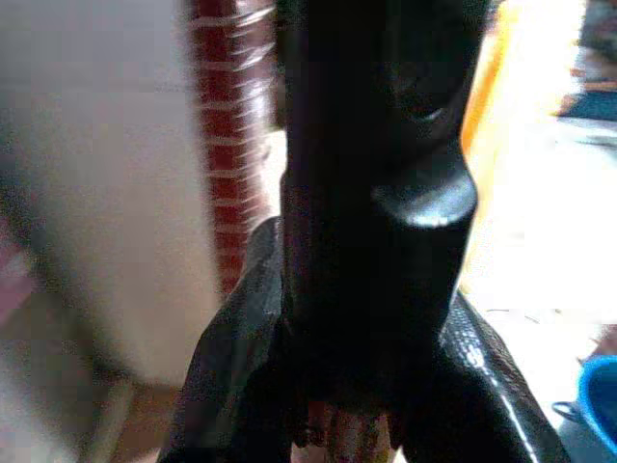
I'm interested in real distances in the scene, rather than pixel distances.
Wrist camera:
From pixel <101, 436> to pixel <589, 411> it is 97 cm.
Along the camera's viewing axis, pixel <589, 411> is 71 cm out.
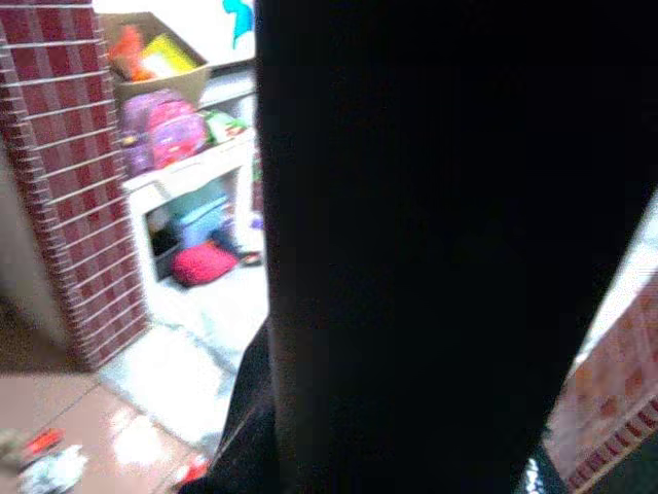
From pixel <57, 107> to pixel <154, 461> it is 69 cm.
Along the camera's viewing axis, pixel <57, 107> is 64 cm out.
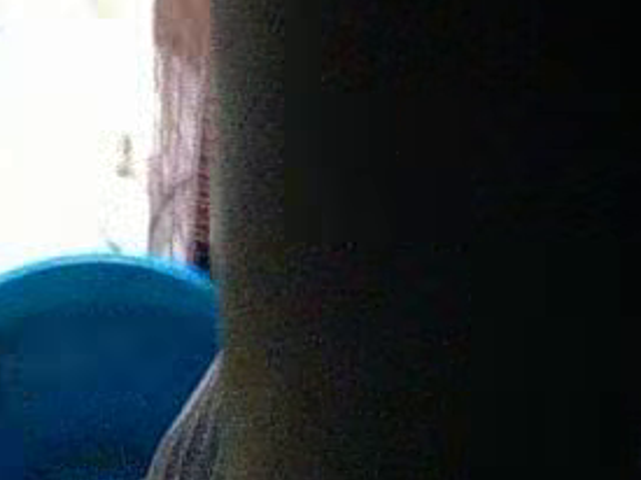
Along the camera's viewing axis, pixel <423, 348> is 6 cm out.
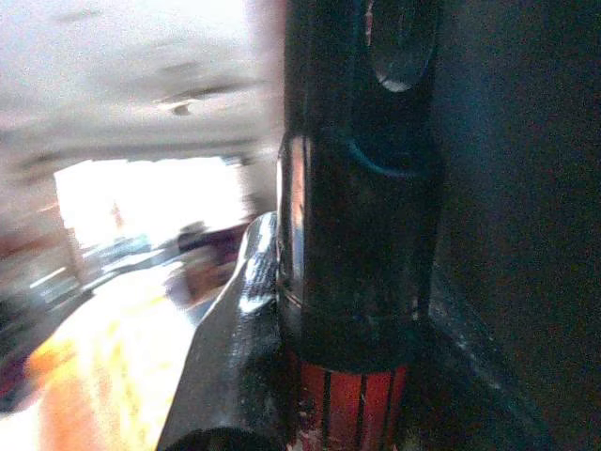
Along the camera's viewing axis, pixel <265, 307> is 6 cm out.
